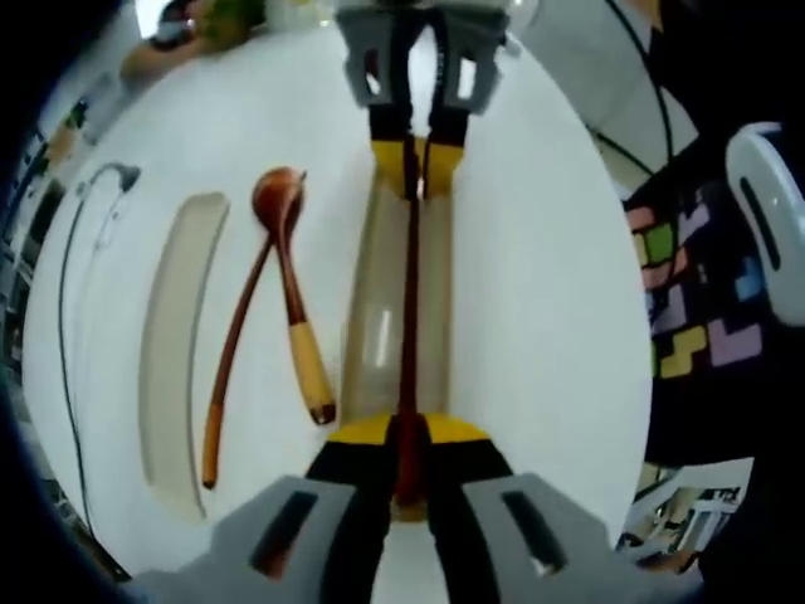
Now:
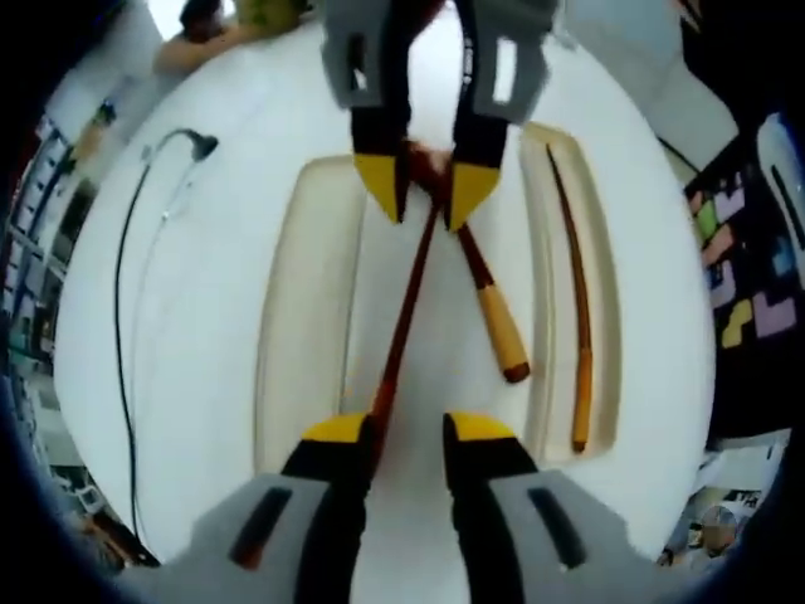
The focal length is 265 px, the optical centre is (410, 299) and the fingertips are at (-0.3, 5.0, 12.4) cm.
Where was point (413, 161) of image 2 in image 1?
[263, 195]
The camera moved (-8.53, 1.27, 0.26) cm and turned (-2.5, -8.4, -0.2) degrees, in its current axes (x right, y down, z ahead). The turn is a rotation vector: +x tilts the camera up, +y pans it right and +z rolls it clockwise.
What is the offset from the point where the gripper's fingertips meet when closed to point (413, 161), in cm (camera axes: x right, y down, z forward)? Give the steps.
In image 1: (263, 195)
Lens distortion: too large to triangulate
Depth: about 16.8 cm
Right of the camera: about 0.2 cm
Down from the camera: about -9.7 cm
From the fingertips = (right, down, depth) - fingertips = (0.2, -9.7, 16.8) - (-0.3, 5.0, 12.4) = (0.5, -14.7, 4.4) cm
Between the fingers? no
